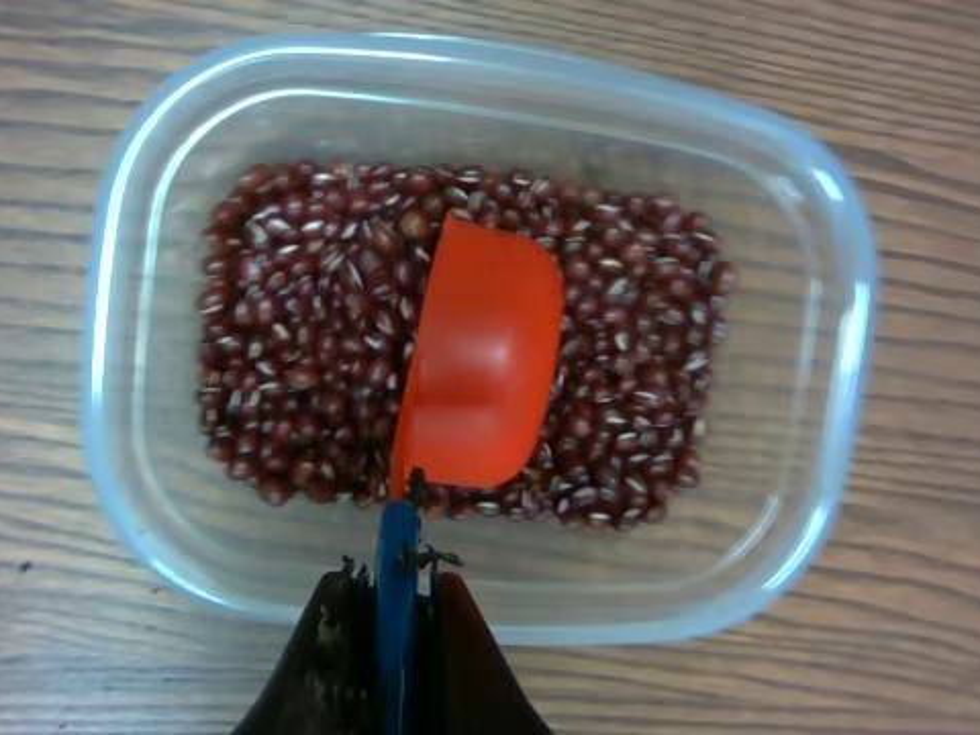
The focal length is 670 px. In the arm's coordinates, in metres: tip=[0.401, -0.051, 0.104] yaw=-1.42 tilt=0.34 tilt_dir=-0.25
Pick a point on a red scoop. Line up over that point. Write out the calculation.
Red scoop: at (474, 399)
Going straight down, the gripper lands at: (412, 608)
Error right in the picture ~ 0.019 m
Error up in the picture ~ 0.021 m
Picture right, in the arm's axes = (cos(yaw), sin(yaw)) = (cos(-1.42), sin(-1.42)) = (0.150, -0.989)
Picture up, in the arm's axes = (-sin(yaw), cos(yaw)) = (0.989, 0.150)
Move = error right * picture right + error up * picture up = 0.019 * (0.150, -0.989) + 0.021 * (0.989, 0.150) = (0.024, -0.016) m
Goal = tip + move = (0.401, -0.051) + (0.024, -0.016) = (0.425, -0.067) m
Distance to move = sqrt(0.024**2 + (-0.016)**2) = 0.029 m
Lined up to begin with (within 0.02 m)? 0.029 >= 0.02, so no
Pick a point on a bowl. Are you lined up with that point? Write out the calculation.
Bowl: at (321, 94)
Going straight down, the gripper lands at: (412, 608)
Error right in the picture ~ -0.012 m
Error up in the picture ~ 0.100 m
Picture right, in the arm's axes = (cos(yaw), sin(yaw)) = (cos(-1.42), sin(-1.42)) = (0.150, -0.989)
Picture up, in the arm's axes = (-sin(yaw), cos(yaw)) = (0.989, 0.150)
Move = error right * picture right + error up * picture up = -0.012 * (0.150, -0.989) + 0.100 * (0.989, 0.150) = (0.097, 0.027) m
Goal = tip + move = (0.401, -0.051) + (0.097, 0.027) = (0.498, -0.024) m
Distance to move = sqrt(0.097**2 + 0.027**2) = 0.101 m
Lined up (within 0.02 m)? 0.101 >= 0.02, so no
